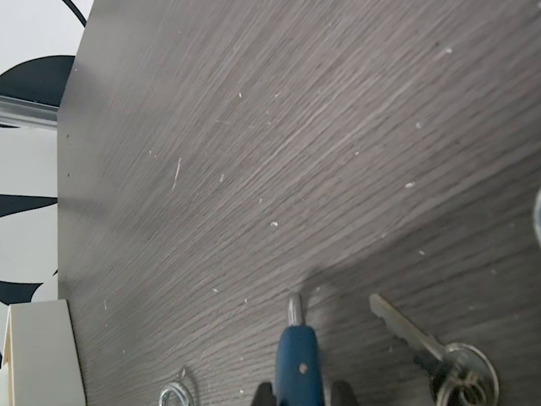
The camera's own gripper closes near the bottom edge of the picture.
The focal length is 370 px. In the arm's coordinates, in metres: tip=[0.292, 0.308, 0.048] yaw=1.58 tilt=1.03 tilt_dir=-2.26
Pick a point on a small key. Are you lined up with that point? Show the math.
Small key: at (456, 361)
Where the gripper would land, going straight down: (383, 370)
Offset right in the picture ≈ 0.024 m
Offset up in the picture ≈ 0.008 m
Picture right, in the arm's axes = (cos(yaw), sin(yaw)) = (cos(1.58), sin(1.58)) = (-0.009, 1.000)
Picture up, in the arm's axes = (-sin(yaw), cos(yaw)) = (-1.000, -0.009)
Move = offset right · picture right + offset up · picture up = 0.024 · (-0.009, 1.000) + 0.008 · (-1.000, -0.009) = (-0.008, 0.024) m
Target = tip + move = (0.292, 0.308) + (-0.008, 0.024) = (0.284, 0.332) m
Length of the move = √((-0.008)² + 0.024²) = 0.025 m
Lined up (within 0.02 m)? 0.025 ≥ 0.02, so no
